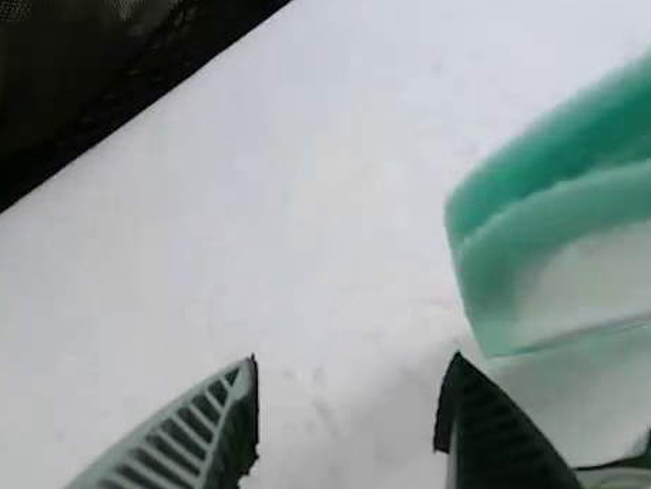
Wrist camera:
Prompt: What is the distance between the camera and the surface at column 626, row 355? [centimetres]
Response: roughly 24.7 centimetres

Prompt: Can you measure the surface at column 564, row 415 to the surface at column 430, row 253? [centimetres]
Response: roughly 8.4 centimetres

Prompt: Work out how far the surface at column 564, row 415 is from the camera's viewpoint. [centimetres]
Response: roughly 24.1 centimetres

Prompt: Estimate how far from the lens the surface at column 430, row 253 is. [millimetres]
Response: roughly 285 millimetres

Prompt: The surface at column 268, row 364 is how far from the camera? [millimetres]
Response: roughly 278 millimetres

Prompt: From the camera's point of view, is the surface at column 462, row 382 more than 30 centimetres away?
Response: nope

